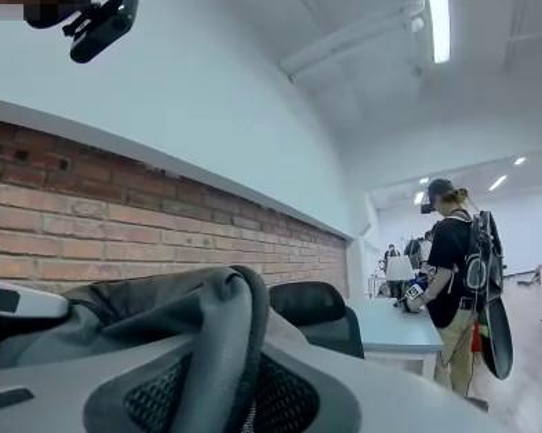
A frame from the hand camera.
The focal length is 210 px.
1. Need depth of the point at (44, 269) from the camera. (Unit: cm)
31.1cm
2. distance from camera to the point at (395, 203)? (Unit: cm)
398.3cm
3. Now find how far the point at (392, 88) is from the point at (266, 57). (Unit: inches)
70.2in
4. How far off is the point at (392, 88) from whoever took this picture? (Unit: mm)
2356mm
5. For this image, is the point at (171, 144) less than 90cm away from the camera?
yes
